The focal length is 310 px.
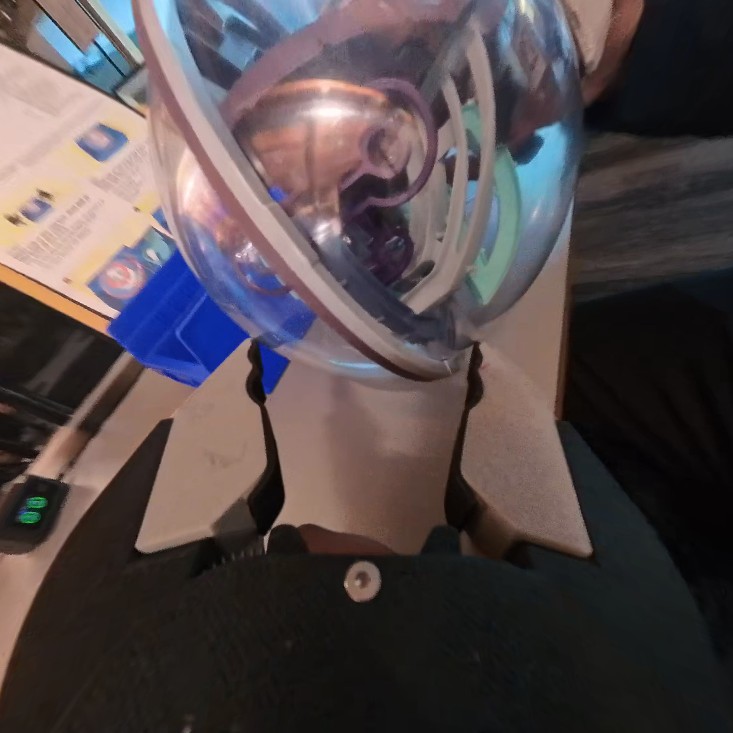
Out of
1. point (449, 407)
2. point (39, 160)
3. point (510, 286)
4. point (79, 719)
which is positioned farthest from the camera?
point (39, 160)

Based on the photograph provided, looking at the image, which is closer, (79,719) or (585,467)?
(79,719)

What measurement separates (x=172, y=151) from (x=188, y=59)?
0.020 m

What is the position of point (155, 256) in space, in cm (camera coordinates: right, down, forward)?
(-28.8, -15.0, 41.9)

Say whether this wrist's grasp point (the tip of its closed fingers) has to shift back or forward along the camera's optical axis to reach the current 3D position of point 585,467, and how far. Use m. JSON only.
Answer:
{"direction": "back", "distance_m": 0.079}

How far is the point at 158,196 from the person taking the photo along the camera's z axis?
1.430ft

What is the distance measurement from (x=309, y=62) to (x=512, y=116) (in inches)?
2.05

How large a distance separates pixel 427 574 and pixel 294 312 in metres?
0.069

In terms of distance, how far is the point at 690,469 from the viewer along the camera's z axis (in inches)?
11.41

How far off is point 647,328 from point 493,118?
0.360m

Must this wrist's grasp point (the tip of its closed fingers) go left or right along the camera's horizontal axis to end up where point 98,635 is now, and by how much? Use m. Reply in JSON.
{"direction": "left", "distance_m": 0.041}

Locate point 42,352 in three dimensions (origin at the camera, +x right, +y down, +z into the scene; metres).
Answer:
(-1.795, -0.079, 1.704)

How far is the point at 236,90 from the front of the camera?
6.9 centimetres

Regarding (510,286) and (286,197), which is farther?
(510,286)

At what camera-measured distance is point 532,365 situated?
182 mm

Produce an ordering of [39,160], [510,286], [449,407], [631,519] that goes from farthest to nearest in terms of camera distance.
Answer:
[39,160] → [449,407] → [510,286] → [631,519]

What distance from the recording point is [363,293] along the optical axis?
7.8cm

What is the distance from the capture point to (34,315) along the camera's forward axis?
5.557 feet

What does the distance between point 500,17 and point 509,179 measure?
3.6 centimetres

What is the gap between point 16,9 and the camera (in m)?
4.207

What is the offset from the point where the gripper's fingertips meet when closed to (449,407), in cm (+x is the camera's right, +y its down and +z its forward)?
(5.3, 4.1, 4.1)

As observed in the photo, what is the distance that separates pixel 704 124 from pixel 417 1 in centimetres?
28.7

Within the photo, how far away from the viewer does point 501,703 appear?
0.039 m

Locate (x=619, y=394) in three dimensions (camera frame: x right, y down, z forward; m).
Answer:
(0.279, 0.030, 0.338)

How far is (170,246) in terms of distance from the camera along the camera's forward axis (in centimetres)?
43.2

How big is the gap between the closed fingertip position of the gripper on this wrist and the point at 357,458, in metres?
0.094

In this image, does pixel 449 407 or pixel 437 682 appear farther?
pixel 449 407
